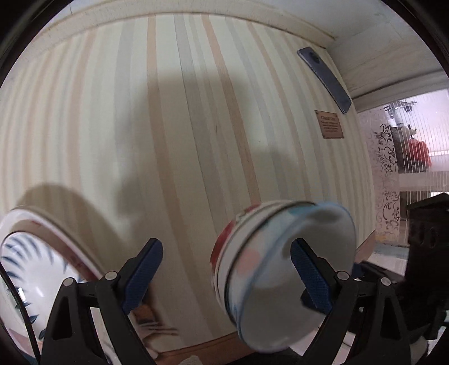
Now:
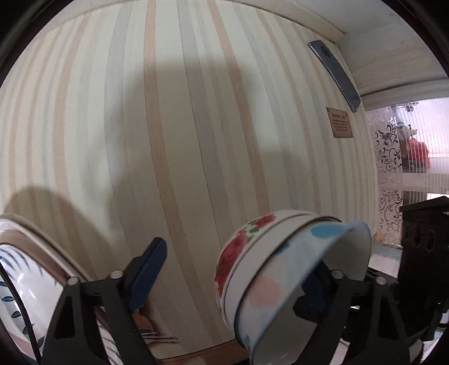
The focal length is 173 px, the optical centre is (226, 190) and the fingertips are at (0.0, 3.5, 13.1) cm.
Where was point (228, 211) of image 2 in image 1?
[222, 205]
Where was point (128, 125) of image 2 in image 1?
[136, 132]
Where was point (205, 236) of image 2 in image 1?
[202, 227]
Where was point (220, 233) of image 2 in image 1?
[216, 226]
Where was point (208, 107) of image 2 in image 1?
[204, 115]
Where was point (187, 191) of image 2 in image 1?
[186, 188]
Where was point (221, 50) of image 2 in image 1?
[214, 63]
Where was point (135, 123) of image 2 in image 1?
[141, 130]
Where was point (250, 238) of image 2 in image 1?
[238, 221]
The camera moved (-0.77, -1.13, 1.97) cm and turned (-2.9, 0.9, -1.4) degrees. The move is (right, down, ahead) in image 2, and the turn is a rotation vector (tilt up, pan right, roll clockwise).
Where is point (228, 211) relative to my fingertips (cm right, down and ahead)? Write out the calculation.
In image 1: (222, 205)
Lens distortion: small
Corrected for the turn = (222, 205) rotated by (2.9, -0.9, 1.4) degrees = (219, 196)
Shift in y = 196 - 211 = -15 px
Pixels from centre = 196 - 190 = 6 px
Depth = (focal length · move down - pixels from centre · move ahead) / shift = (173 · (-1.13) - 6 · 1.97) / (-15) = (-195.49 - 11.82) / (-15) = -207.31 / (-15) = 13.8 cm
Right of the camera = (x - centre x) · depth / focal length = (228 - 226) · 13.8 / 173 = 0.2 cm
Down from the camera = (y - centre y) · depth / focal length = (211 - 190) · 13.8 / 173 = 1.7 cm
From the fingertips = (right, down, depth) - fingertips = (0.2, 1.7, 13.8) - (0.0, 3.5, 13.1) = (0.2, -1.8, 0.7) cm
Between the fingers? maybe
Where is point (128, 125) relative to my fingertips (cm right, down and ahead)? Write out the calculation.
In image 1: (136, 132)
Lens distortion: too large to triangulate
Depth by eye ≈ 11.3 cm
Right of the camera ≈ -7.7 cm
Down from the camera ≈ -5.1 cm
From the fingertips = (right, down, depth) - fingertips = (-7.7, -5.1, 11.3) - (0.0, 3.5, 13.1) = (-7.7, -8.6, -1.8) cm
Between the fingers? no
